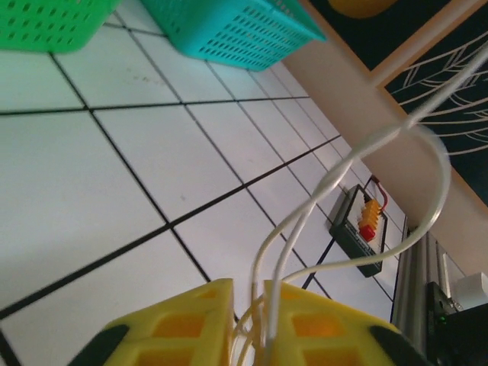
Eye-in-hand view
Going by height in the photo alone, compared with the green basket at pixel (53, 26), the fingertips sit lower.
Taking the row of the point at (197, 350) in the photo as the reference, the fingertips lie above it.
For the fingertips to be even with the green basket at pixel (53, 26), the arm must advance 0.14 m.
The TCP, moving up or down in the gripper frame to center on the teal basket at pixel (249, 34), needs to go 0.07 m up.
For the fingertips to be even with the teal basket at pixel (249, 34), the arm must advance 0.33 m.
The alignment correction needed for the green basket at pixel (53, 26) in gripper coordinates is 0.12 m left and 0.08 m up.
